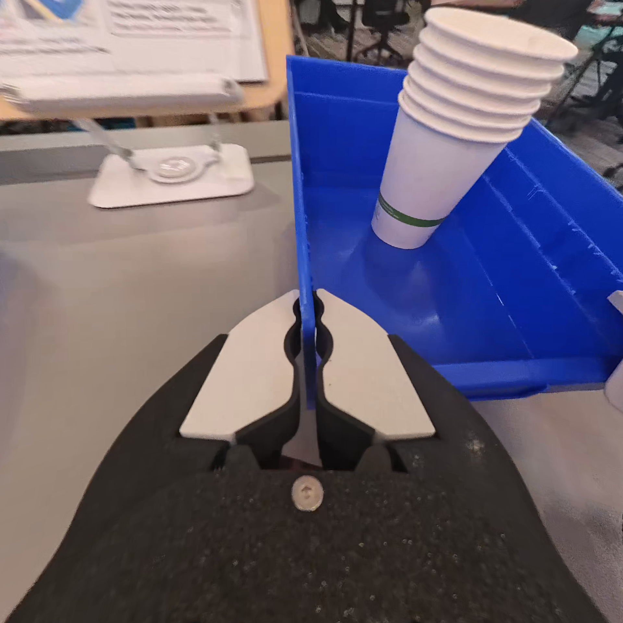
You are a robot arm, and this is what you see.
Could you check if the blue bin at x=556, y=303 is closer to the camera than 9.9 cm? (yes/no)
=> No.
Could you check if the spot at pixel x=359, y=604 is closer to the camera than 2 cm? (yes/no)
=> No.
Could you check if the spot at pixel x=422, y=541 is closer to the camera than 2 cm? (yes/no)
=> No.
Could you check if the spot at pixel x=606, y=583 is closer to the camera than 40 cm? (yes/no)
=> Yes.
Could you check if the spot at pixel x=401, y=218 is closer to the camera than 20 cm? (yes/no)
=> No.
